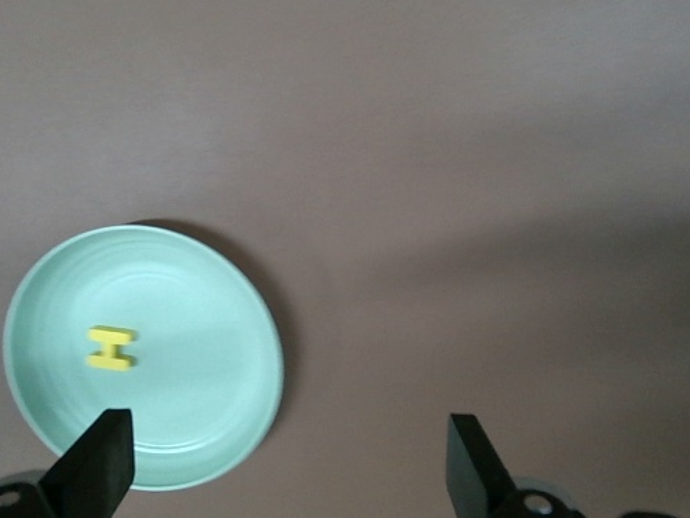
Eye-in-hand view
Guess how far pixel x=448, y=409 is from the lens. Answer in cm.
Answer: Approx. 40.2 cm.
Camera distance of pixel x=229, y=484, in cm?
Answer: Approx. 42.0 cm.
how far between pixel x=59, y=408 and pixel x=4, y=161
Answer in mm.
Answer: Approx. 186 mm.
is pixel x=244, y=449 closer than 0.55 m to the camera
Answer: Yes.
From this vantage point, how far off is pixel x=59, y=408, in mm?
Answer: Approx. 396 mm.
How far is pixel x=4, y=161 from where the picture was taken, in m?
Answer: Approx. 0.369 m.
